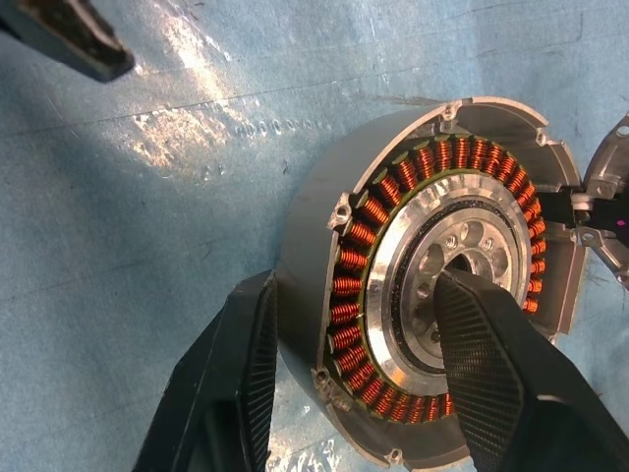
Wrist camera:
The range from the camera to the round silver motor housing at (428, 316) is 10.4 centimeters.
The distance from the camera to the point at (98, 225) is 9.8 centimeters.
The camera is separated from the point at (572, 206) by 10.8 centimeters.
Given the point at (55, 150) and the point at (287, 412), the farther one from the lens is the point at (287, 412).
